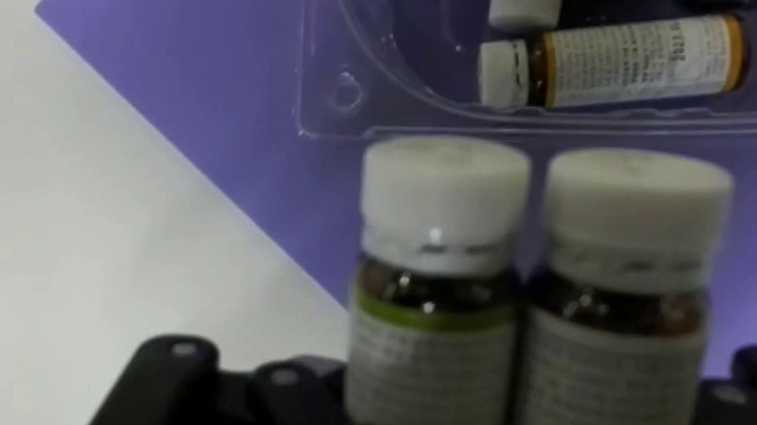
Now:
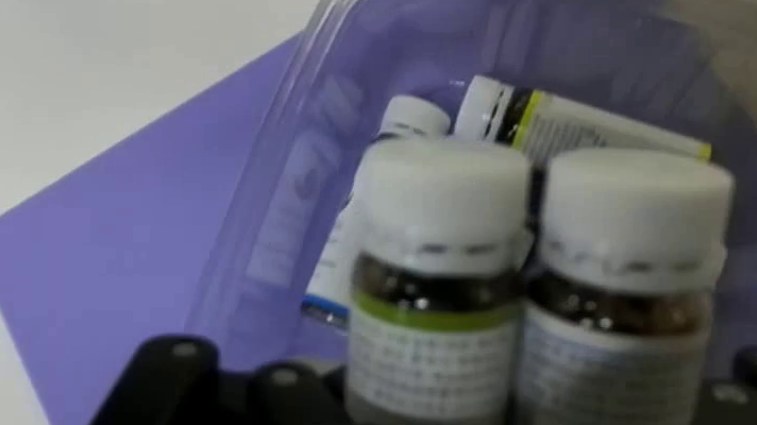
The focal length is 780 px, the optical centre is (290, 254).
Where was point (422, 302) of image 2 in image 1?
moved
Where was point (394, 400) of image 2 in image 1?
moved
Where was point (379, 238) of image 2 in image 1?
moved
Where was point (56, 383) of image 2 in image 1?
[169, 114]
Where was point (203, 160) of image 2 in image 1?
out of view
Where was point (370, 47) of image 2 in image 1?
out of view
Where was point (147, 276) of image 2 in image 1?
out of view
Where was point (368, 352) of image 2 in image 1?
moved
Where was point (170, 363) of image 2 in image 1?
on the gripper
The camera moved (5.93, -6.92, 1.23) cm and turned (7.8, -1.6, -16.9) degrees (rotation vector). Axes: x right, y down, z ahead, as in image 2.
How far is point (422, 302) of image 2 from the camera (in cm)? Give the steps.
Match in image 1: it moved, so can't triangulate
Depth by eye ~ 11.2 cm
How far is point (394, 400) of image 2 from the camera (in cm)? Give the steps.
Match in image 1: it moved, so can't triangulate
Depth by eye ~ 11.6 cm
